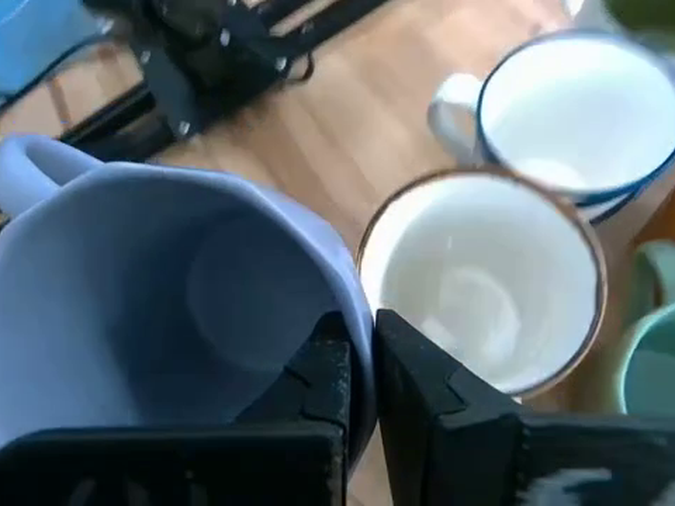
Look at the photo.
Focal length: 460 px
In this image, the depth of the blue mug at [152, 309] is roughly 140 mm.
The actual distance between point [580, 127] and the blue mug at [152, 309] is close to 189 mm.
Going straight from point [530, 72] to point [290, 110] covers 251 mm.
Relative to the camera, point [290, 110] sits at a depth of 423 mm.
Along the optical axis, point [73, 66] lies beyond point [168, 323] by 356 mm.
In this image, the depth of point [82, 391] is roughly 114 mm.
Measured in 3D, the distance from point [73, 66] to point [82, 391] is 516 mm.
The direct distance between point [121, 442] and point [168, 323] works out to 118 mm.
